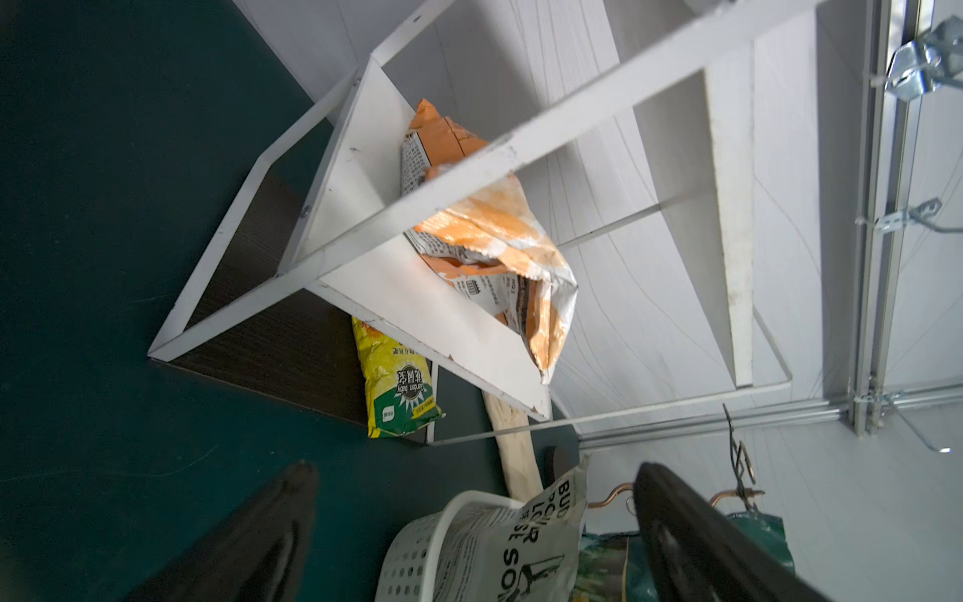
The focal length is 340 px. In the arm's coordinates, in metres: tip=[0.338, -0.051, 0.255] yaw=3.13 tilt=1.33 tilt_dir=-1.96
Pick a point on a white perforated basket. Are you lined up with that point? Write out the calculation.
White perforated basket: pixel (406, 584)
Spot straight below the gripper: (140, 528)
Gap right in the picture ≈ 0.179 m
Gap up in the picture ≈ -0.028 m
Picture right, in the arm's axes = (cos(yaw), sin(yaw)) = (cos(3.13), sin(3.13)) = (-1.000, 0.012)
Picture up, in the arm's axes = (-sin(yaw), cos(yaw)) = (-0.012, -1.000)
Move = gap right * picture right + gap up * picture up = 0.179 * (-1.000, 0.012) + (-0.028) * (-0.012, -1.000) = (-0.179, 0.030) m
Target = tip + move = (0.338, -0.051) + (-0.179, 0.030) = (0.159, -0.021) m
Length of the move = sqrt((-0.179)^2 + 0.030^2) = 0.181 m
Lined up (within 0.02 m)? 0.181 >= 0.02, so no
